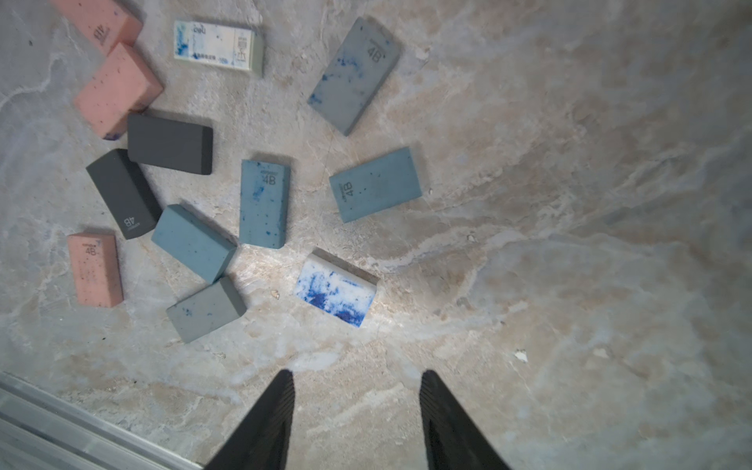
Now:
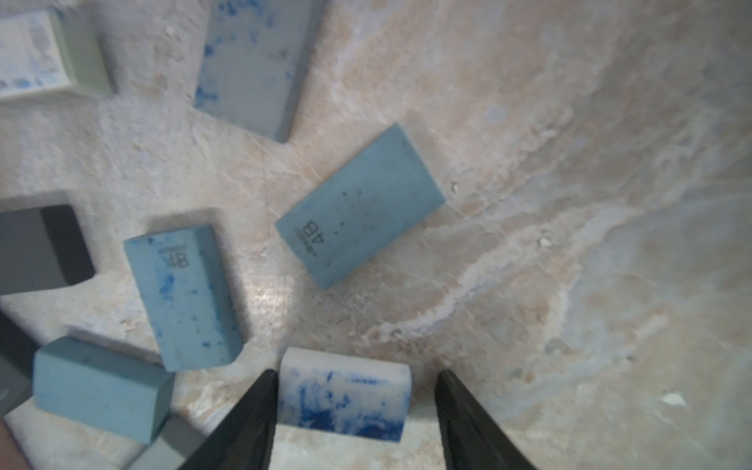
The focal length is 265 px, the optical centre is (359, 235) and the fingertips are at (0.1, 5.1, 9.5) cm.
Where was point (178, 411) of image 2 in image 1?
[229, 273]
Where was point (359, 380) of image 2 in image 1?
[347, 281]
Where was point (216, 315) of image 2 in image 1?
[279, 218]
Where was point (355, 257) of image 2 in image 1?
[366, 209]
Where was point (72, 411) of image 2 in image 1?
[172, 249]
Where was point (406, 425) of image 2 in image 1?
[365, 319]
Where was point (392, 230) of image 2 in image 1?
[390, 202]
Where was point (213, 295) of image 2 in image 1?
[282, 206]
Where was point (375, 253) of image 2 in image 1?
[377, 211]
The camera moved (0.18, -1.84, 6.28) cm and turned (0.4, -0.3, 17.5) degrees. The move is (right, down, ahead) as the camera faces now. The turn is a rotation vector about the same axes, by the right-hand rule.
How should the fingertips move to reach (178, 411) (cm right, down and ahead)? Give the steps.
Same point in image 1: (229, 273)
Lens distortion: small
With the camera's turn undone = (229, 273) rotated by (-0.4, 0.3, -17.5) degrees = (248, 312)
Shift in y = 312 - 411 = -99 px
Pixels from centre = 312 - 235 = 77 px
Depth = (focal length * move down - pixels from centre * move ahead) / shift = (265 * (-1.84) - 77 * 6.28) / (-99) = (-487.6 - 483.56) / (-99) = -971.16 / (-99) = 9.8 cm
Right of the camera: about -6.7 cm
Down from the camera: about 6.1 cm
Offset = (right, down, depth) - fingertips = (-6.7, 6.1, 9.8) - (0.1, 5.1, 9.5) = (-6.8, 1.0, 0.3) cm
Between the fingers? no
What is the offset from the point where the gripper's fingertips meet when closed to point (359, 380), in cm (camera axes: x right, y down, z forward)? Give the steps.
Same point in image 1: (347, 281)
Lens distortion: small
With the camera's turn undone = (347, 281) rotated by (-0.4, 0.3, -17.5) degrees = (363, 284)
Shift in y = 284 - 380 = -96 px
Pixels from centre = 284 - 235 = 49 px
Depth = (focal length * move down - pixels from centre * move ahead) / shift = (265 * (-1.84) - 49 * 6.28) / (-96) = (-487.6 - 307.72) / (-96) = -795.32 / (-96) = 8.3 cm
Right of the camera: about 0.0 cm
Down from the camera: about 4.3 cm
Offset = (right, down, depth) - fingertips = (0.0, 4.3, 8.3) - (0.1, 5.1, 9.5) = (-0.1, -0.8, -1.2) cm
Between the fingers? maybe
